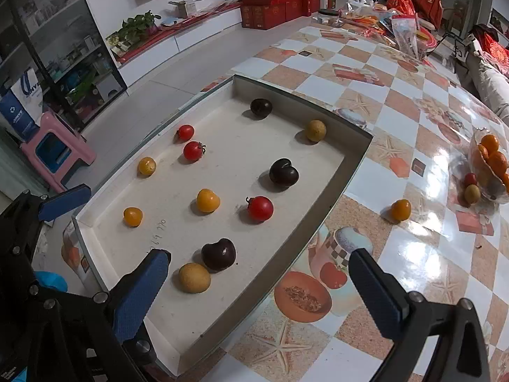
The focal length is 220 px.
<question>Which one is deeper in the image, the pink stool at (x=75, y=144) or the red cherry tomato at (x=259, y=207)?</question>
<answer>the pink stool</answer>
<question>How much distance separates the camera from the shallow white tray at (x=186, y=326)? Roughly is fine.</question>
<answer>around 15 centimetres</answer>
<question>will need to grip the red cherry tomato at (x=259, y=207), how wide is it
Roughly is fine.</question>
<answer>around 2 centimetres</answer>
